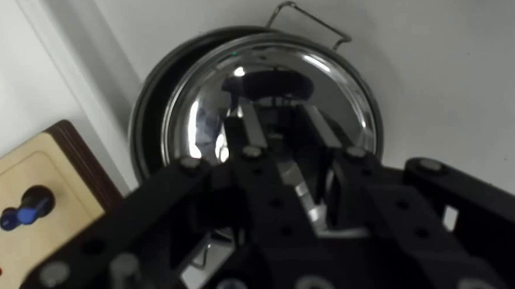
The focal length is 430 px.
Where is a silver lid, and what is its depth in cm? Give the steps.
Position in the image: (270, 68)
Edges: (168, 101), (369, 91)
Size in the image = sqrt((369 - 168)**2 + (101 - 91)**2) = 201 px
Real size ~ 8.6 cm
Depth = focal length * real size / size in the image = 430 * 8.6 / 201 = 18.4 cm
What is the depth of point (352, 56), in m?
0.217
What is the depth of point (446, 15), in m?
0.211
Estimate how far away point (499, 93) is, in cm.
21.7
